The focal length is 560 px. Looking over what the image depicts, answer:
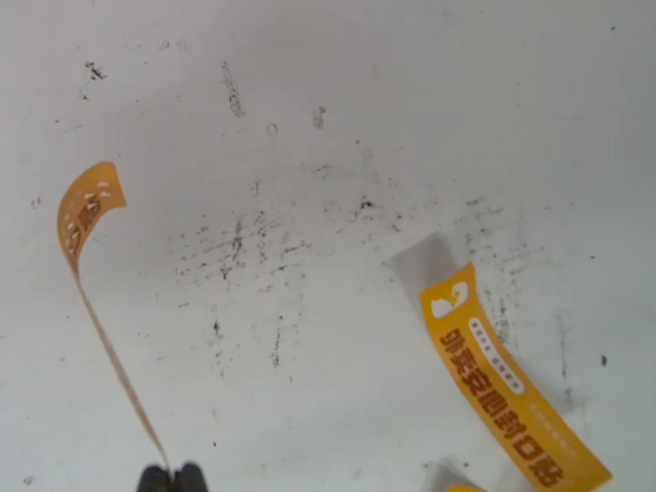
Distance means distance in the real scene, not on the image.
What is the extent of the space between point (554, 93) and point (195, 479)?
0.19m

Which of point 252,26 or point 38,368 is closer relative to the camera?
point 38,368

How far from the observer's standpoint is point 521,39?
0.23 metres

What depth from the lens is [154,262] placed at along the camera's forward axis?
197mm

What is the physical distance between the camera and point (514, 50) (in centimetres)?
22.7

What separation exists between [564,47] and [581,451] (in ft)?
0.42

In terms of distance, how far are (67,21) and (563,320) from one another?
206 millimetres

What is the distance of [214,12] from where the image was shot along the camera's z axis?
207 millimetres

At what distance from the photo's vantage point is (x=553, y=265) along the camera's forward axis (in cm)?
22.4

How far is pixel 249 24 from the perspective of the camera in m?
0.21

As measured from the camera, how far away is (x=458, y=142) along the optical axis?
0.22 m

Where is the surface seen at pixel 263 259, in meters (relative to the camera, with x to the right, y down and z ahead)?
(-0.025, 0.004, 0.205)

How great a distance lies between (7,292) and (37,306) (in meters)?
0.01

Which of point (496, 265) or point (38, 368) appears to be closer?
point (38, 368)

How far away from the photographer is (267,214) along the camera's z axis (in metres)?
0.21

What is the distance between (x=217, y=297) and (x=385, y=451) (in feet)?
0.24

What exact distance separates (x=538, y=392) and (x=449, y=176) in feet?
0.23

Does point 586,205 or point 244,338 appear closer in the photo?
point 244,338

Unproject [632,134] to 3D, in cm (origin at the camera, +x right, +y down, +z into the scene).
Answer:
(10.2, -3.9, 23.2)

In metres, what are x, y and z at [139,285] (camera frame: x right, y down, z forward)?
(-0.069, 0.014, 0.195)

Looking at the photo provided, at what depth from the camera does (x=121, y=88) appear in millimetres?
198
